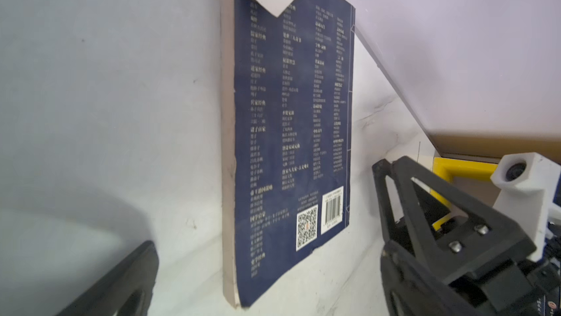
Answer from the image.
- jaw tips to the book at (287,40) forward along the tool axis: 0.08 m
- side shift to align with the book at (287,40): right by 0.01 m
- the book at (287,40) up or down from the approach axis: up
